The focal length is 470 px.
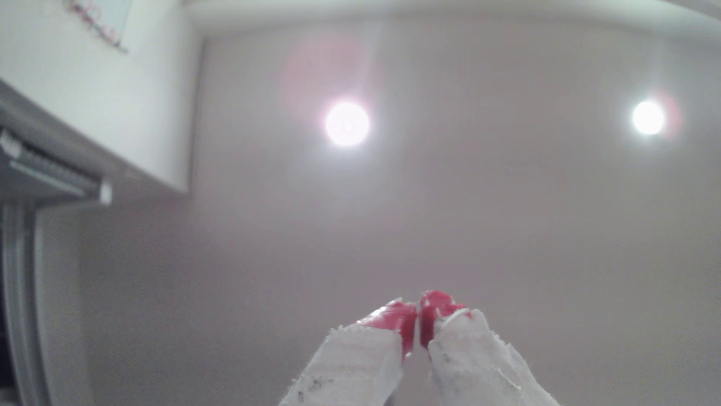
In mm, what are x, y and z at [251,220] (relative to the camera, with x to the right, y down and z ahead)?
(-259, 17, 922)

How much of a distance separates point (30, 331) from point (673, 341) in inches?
55.66

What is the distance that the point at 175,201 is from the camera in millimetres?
943

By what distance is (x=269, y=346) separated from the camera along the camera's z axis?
2.878 ft

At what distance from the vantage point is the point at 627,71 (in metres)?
0.91

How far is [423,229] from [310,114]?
0.34 m

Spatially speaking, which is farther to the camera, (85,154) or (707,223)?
(707,223)

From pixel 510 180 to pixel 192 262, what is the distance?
2.234 feet

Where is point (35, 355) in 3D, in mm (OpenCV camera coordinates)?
(-728, 303, 650)

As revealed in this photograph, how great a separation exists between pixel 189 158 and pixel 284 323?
1.362ft

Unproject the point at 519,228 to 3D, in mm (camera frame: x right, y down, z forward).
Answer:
(277, 32, 879)

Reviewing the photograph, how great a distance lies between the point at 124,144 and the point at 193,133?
10.44 inches

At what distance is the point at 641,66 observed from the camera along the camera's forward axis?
913 millimetres

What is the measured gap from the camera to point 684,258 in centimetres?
83.3

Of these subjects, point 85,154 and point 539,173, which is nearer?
point 85,154

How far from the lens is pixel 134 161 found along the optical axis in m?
0.74

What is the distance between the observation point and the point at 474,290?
0.87m

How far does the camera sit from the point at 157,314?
90.2 centimetres

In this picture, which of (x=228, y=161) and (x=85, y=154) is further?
(x=228, y=161)

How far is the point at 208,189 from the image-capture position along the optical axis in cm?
94.1

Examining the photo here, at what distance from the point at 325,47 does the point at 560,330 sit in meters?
0.79
